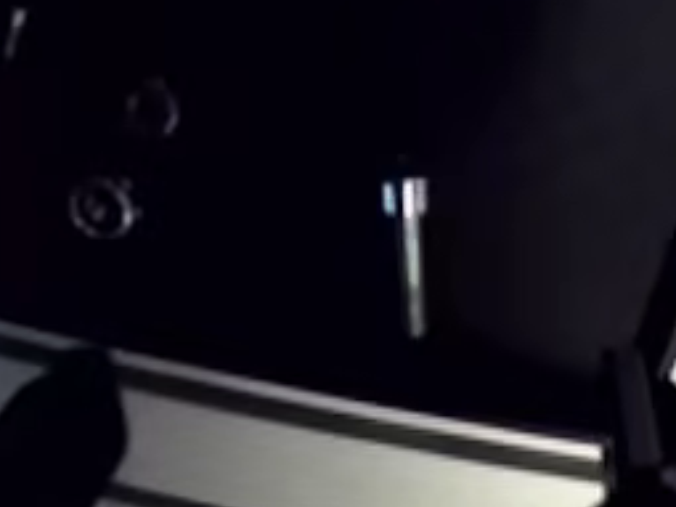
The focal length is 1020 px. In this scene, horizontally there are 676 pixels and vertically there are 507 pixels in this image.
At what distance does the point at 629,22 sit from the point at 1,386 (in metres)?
0.225

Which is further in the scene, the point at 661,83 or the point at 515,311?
the point at 515,311

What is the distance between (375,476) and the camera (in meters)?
0.313

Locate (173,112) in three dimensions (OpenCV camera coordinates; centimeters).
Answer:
(-4.3, -3.6, 25.8)

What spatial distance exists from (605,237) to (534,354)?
4.0 cm

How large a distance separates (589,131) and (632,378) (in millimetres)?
110

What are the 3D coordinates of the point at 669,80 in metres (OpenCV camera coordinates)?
(0.079, -0.042, 0.235)

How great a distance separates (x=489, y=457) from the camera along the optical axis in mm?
305

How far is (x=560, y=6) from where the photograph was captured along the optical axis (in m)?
0.231

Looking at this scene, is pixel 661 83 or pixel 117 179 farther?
pixel 117 179

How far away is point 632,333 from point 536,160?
57 mm

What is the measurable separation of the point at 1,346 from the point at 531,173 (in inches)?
6.92

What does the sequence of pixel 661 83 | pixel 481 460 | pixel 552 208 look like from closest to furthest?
pixel 661 83, pixel 552 208, pixel 481 460

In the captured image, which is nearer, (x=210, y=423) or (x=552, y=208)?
(x=552, y=208)

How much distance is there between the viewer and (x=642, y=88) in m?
0.237

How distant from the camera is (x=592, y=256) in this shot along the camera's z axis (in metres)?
0.260

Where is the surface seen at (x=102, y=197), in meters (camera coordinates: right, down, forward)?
(-0.063, -0.015, 0.267)

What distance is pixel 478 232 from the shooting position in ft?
0.857

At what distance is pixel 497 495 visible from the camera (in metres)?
0.310

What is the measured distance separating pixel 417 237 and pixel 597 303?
5.4cm

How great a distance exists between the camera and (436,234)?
264 millimetres

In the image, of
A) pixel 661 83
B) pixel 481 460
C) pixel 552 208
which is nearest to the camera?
pixel 661 83

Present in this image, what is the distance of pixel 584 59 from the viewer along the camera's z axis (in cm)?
23.6
